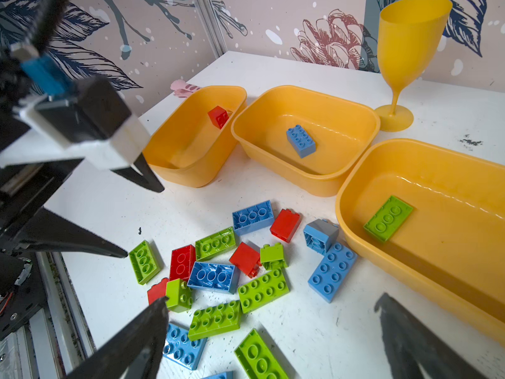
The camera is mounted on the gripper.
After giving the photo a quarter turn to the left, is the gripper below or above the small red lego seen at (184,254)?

above

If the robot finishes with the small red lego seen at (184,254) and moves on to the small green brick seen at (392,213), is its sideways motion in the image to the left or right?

right

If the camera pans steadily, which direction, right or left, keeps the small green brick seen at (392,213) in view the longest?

right

